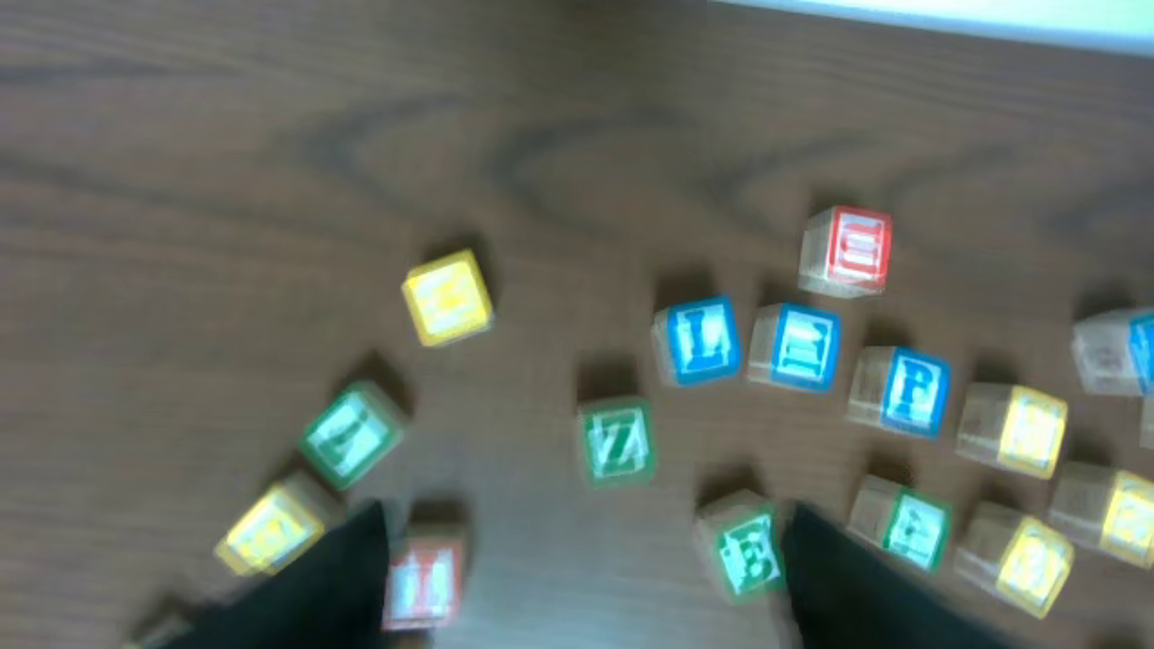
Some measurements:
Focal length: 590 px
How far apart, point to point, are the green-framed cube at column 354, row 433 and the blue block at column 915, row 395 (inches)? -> 10.0 in.
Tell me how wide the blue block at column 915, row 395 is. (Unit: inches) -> 1.2 in.
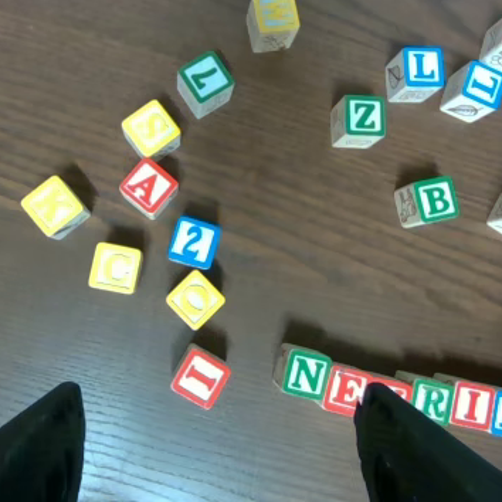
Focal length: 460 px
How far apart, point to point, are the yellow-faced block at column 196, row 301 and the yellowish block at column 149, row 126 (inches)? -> 4.8 in.
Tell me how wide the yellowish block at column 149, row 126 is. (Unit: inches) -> 1.3 in.
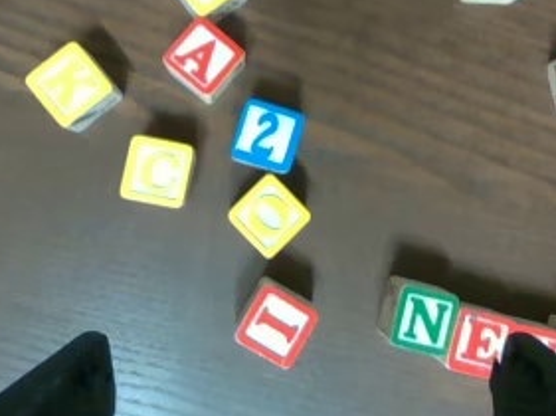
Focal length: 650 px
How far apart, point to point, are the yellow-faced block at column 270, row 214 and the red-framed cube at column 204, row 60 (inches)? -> 3.2 in.
